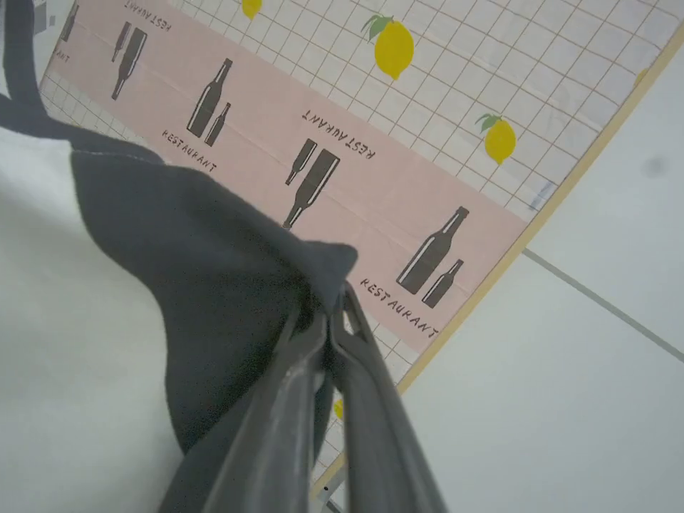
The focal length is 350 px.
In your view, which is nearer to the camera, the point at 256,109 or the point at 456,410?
the point at 256,109

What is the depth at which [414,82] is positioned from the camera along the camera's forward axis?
671 mm

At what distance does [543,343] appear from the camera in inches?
32.22

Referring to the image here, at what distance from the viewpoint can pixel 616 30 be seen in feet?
1.917

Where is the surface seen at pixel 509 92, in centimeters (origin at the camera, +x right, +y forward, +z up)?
(29.2, 63.1, 28.6)

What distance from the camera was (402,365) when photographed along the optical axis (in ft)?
2.306

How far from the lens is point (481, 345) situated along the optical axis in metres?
0.850

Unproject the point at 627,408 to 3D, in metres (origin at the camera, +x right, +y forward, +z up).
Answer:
(0.614, 0.786, -0.328)

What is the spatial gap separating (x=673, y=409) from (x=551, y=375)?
244 millimetres

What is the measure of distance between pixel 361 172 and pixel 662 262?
65.6 centimetres

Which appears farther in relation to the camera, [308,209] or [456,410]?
[456,410]

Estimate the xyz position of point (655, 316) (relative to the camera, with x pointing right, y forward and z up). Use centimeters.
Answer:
(65.8, 77.0, -12.7)

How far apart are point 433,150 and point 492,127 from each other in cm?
10.5

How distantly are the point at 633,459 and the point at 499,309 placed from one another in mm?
425

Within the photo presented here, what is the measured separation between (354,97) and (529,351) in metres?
0.676

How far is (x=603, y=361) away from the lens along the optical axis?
0.793 metres

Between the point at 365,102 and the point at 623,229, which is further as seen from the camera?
the point at 623,229

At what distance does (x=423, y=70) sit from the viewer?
0.665m

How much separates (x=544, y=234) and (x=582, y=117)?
27.8cm

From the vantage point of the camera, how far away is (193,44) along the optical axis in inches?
31.05

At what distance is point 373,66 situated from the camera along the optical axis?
2.258 ft
